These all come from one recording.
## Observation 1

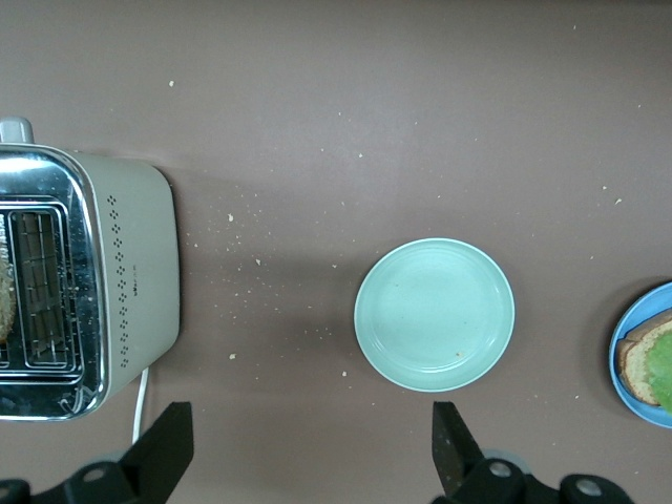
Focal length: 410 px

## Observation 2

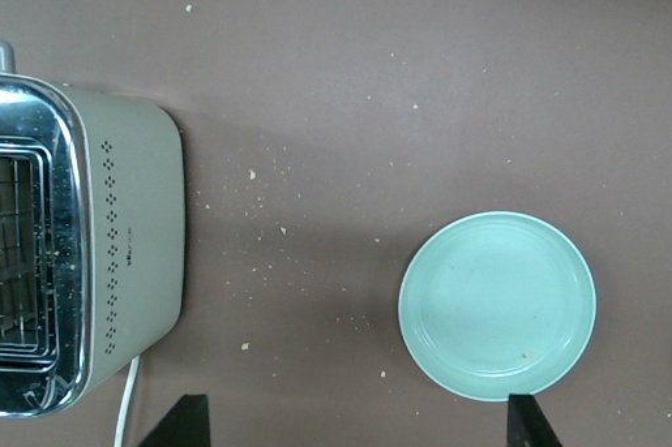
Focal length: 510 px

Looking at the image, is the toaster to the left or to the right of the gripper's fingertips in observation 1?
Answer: Left.
